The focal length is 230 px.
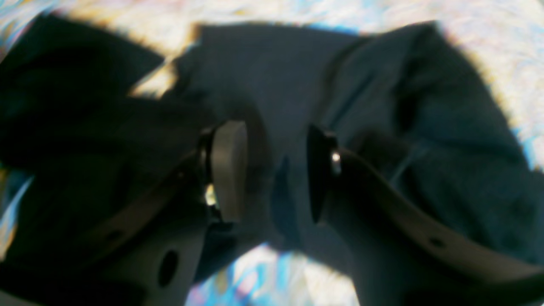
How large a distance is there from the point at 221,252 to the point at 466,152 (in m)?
0.207

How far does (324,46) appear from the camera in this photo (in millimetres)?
215

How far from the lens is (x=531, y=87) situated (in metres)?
0.253

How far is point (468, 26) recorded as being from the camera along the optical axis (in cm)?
25.8

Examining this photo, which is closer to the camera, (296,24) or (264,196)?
(264,196)

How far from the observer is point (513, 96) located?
24.4cm

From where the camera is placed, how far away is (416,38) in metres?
0.235

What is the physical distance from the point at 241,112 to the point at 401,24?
0.651ft

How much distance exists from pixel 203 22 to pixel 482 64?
0.288 metres

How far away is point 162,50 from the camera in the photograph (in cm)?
18.2

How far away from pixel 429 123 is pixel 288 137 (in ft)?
0.397

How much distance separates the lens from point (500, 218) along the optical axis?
174 mm

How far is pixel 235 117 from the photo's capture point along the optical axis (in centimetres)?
17.1

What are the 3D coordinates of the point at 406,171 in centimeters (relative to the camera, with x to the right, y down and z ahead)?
(10.0, 1.4, 17.3)

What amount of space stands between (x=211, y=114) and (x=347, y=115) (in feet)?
0.344

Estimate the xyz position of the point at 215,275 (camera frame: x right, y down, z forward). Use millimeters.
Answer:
(-37, 80, 152)

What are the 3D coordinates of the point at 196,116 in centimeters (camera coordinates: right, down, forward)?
(-5.4, -2.6, 16.6)

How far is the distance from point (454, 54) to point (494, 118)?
78 mm

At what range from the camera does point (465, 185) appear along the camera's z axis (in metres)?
0.176

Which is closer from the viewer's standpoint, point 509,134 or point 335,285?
point 335,285
